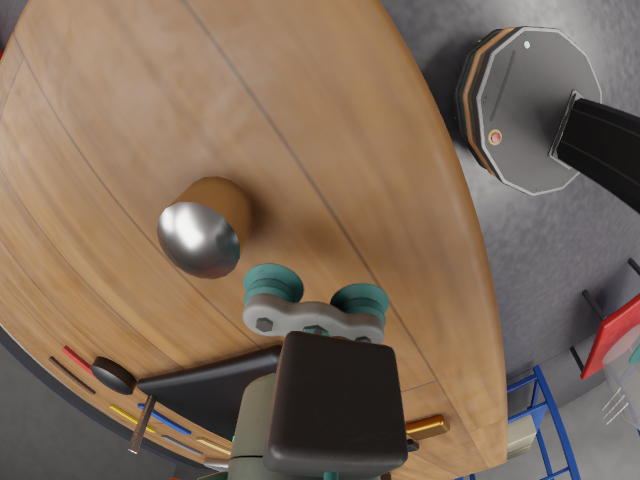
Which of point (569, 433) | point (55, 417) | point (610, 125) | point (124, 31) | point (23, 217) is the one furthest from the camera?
point (55, 417)

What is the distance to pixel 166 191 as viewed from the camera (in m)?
0.170

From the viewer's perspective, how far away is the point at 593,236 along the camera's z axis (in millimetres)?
1109

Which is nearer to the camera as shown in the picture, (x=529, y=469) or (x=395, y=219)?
(x=395, y=219)

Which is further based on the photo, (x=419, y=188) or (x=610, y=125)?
(x=610, y=125)

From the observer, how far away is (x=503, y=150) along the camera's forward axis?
0.697m

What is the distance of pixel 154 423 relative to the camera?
48.0 cm

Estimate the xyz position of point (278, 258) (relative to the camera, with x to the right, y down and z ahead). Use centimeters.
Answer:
(-2.9, 1.3, 19.6)

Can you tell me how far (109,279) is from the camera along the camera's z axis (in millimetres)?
222

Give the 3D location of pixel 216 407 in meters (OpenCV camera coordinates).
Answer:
(-0.134, 0.216, 0.309)

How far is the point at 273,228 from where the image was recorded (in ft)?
0.600

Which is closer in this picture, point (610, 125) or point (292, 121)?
point (292, 121)

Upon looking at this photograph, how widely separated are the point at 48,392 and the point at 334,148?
7.801 meters

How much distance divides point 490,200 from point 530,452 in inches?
166.01

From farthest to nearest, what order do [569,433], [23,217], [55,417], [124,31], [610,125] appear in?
[55,417] > [569,433] > [610,125] > [23,217] > [124,31]

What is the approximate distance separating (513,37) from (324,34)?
2.605 ft

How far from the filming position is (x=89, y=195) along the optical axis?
172 mm

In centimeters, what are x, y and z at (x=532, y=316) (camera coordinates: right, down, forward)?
(138.8, 50.0, 145.9)

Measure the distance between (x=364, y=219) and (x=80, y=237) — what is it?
247mm

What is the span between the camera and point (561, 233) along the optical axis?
3.661 ft

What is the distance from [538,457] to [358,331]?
487.3 cm

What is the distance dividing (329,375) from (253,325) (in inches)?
2.97

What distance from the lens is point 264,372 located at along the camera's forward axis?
0.799ft
